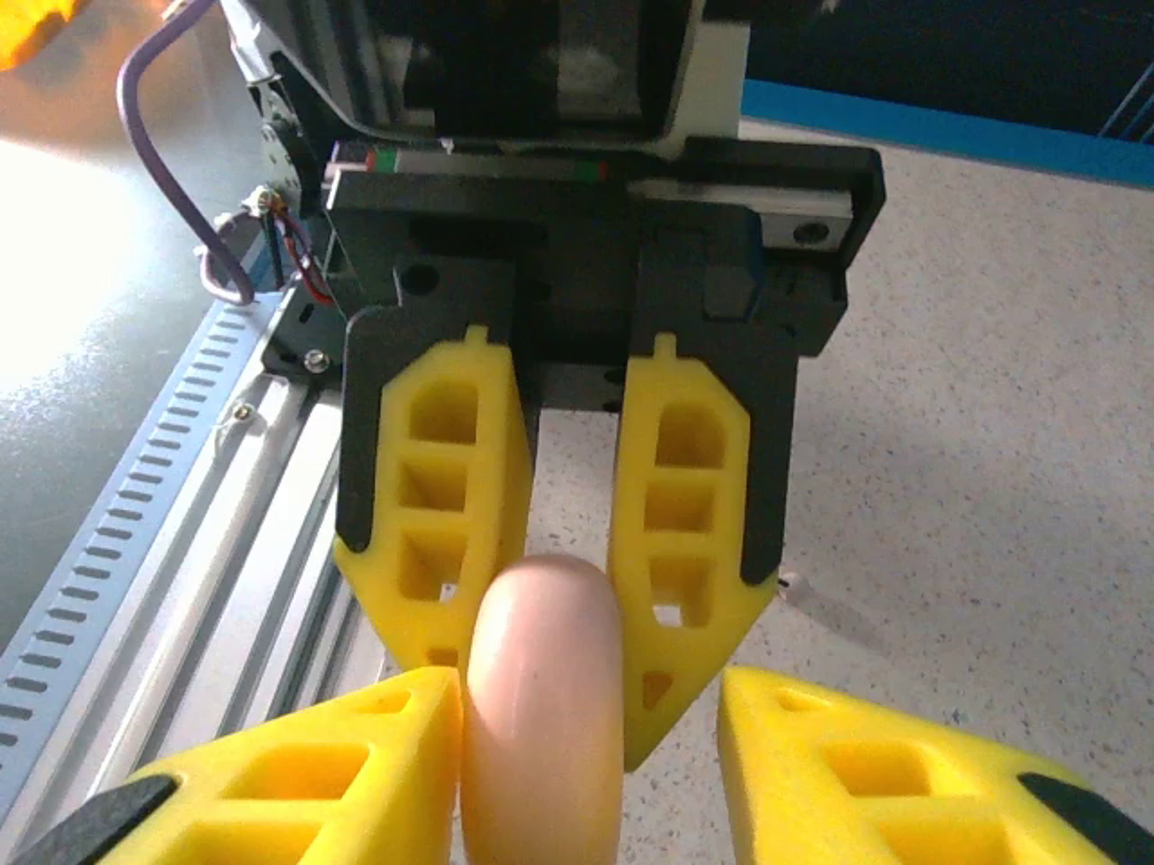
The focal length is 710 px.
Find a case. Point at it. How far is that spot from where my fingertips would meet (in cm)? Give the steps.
Where the fingertips would meet: pixel (590, 701), depth ~ 9.3 cm
Case: pixel (541, 719), depth ~ 8.3 cm
Forward = object depth - fingertip depth = 8.3 - 9.3 = -1.0 cm
Right of the fingertips ~ -0.6 cm
Down from the fingertips ~ -0.2 cm
Distance = sqrt(forward**2 + right**2 + down**2) = sqrt((-1.0)**2 + (-0.6)**2 + (-0.2)**2) = 1.2 cm
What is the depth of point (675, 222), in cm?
11.3
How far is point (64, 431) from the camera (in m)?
0.387
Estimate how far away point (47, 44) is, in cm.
56.9
